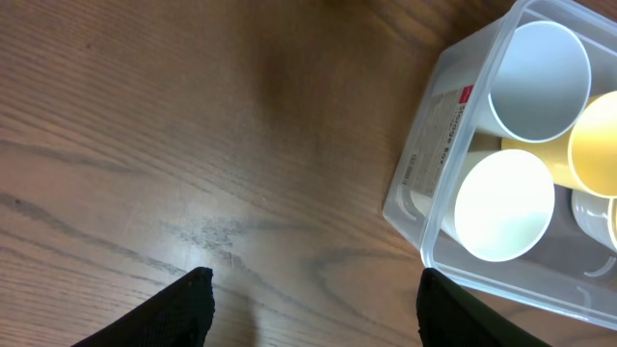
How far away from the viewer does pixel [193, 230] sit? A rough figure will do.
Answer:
It's roughly 0.26 m from the lens.
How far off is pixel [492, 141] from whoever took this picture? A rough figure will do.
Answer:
0.25 m or so.
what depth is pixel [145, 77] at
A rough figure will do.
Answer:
Estimated at 0.24 m.
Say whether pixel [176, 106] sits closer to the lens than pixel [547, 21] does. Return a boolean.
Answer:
False
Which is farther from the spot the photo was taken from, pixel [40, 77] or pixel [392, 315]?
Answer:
Pixel [392, 315], it's more distant.
